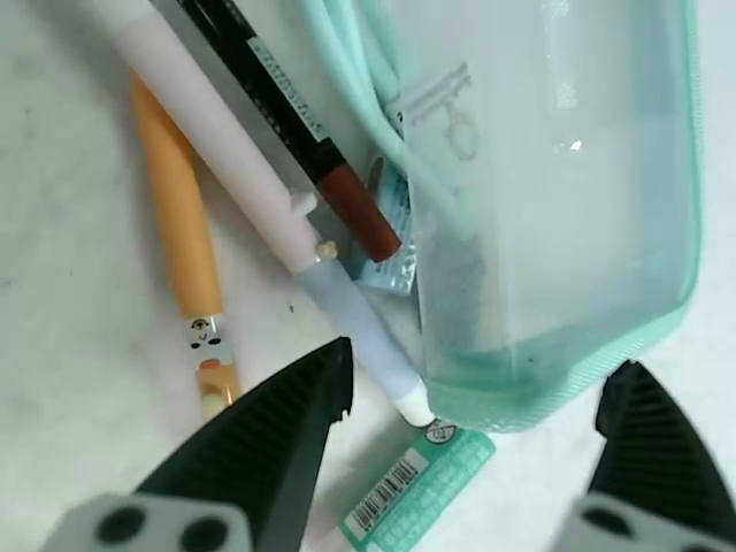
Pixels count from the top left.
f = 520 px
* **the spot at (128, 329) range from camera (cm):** 12.6
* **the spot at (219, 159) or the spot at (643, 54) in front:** spot at (219, 159)
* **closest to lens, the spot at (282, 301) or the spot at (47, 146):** spot at (47, 146)
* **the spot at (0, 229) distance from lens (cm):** 11.4
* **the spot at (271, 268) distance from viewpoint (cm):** 13.8
